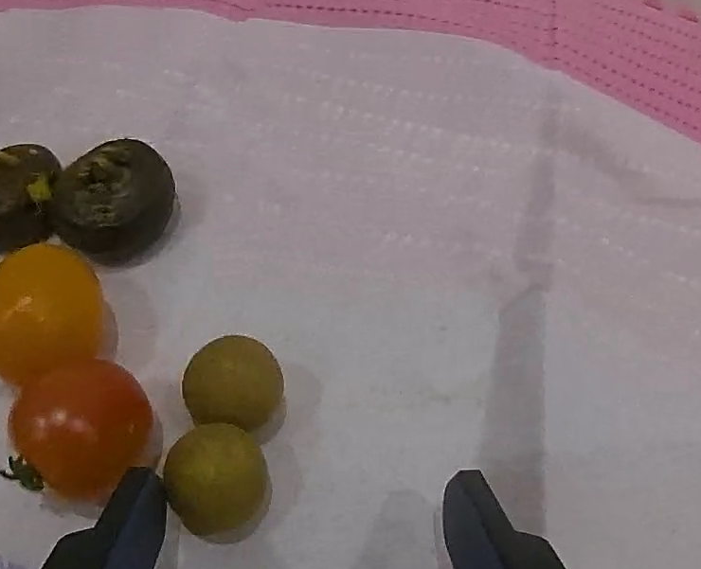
[request] Point (239, 306) or point (189, 512): which one is farther away from the camera?
[reply] Point (239, 306).
[request] Find the depth of point (185, 551). I need it in inches. Round it.
[reply] 5 in.
[request] Point (239, 306) from point (222, 545), distance in inches? Round it.
[reply] 3 in.
[request] Which one is deeper in the image, point (297, 295) or point (222, 545)?
[reply] Point (297, 295).
